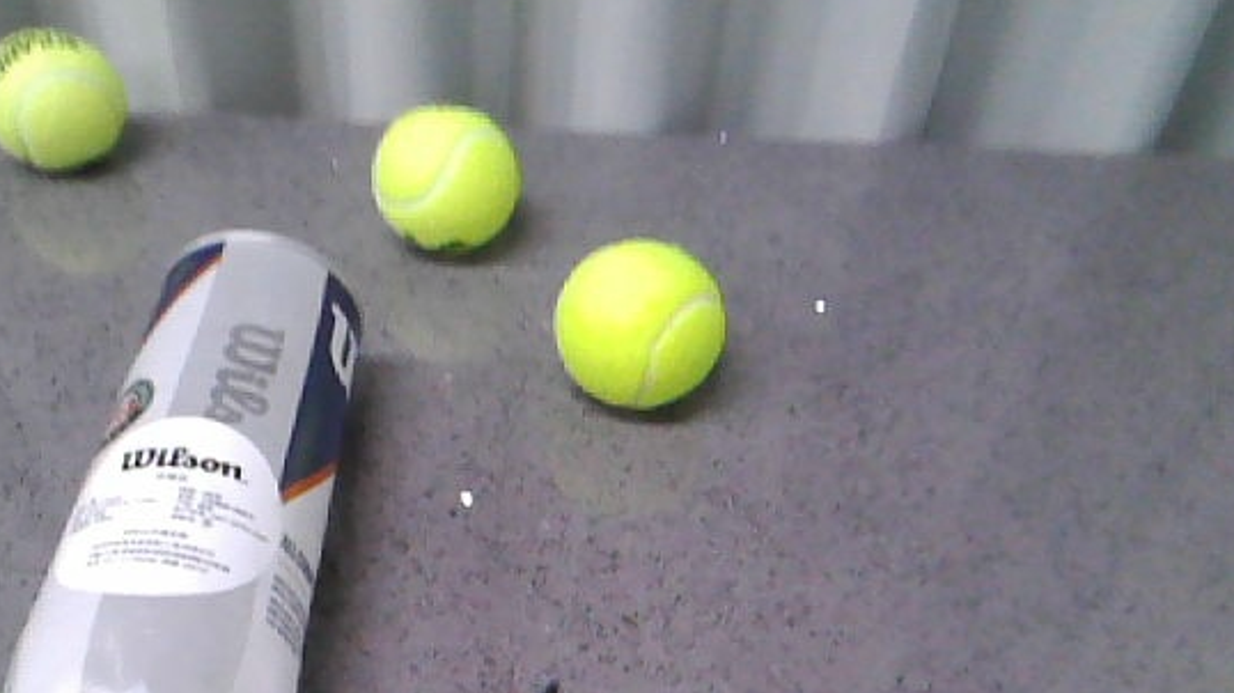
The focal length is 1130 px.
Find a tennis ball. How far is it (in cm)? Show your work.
Pixel: (51, 95)
Endpoints: (20, 159), (79, 40)
Apparent span = √((79 - 20)² + (159 - 40)²) = 133 px
Physical span ≈ 6.4 cm
Distance from the camera = focal length × physical span / apparent span = 1130 × 6.4 / 133 = 54.4 cm
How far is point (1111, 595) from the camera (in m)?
0.399
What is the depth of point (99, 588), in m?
0.295
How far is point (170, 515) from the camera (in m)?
0.313
